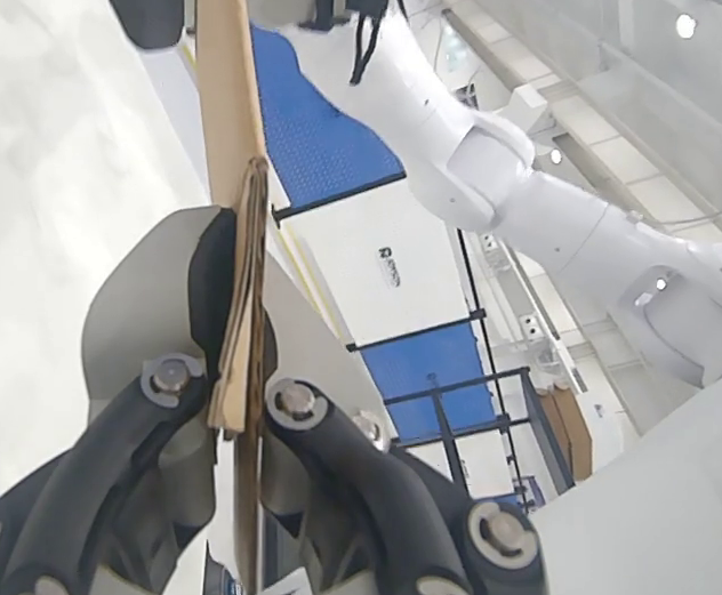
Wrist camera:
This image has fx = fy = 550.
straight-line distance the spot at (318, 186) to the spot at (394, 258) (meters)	0.77
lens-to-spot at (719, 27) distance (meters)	4.67
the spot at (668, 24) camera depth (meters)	5.09
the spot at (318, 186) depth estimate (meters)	3.57
